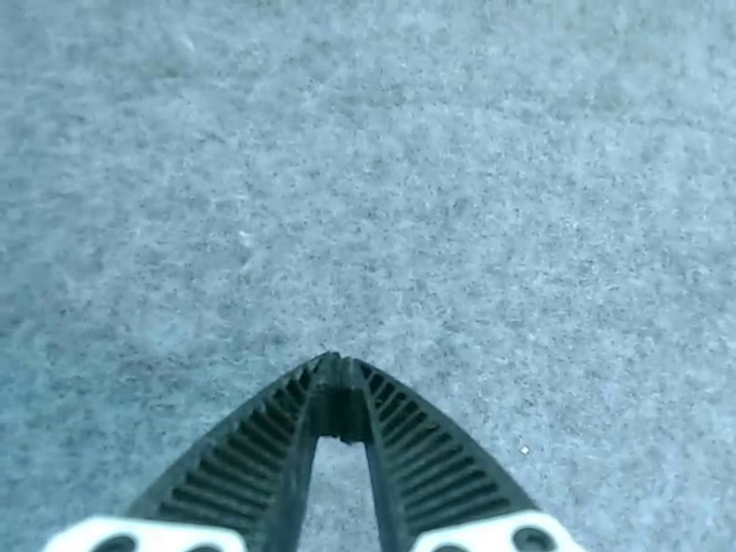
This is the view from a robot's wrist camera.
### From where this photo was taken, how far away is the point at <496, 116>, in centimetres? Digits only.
18.5

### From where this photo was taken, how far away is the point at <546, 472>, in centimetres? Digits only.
15.7

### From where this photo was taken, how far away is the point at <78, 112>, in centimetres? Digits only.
15.4

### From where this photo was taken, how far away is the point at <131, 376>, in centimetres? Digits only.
14.0

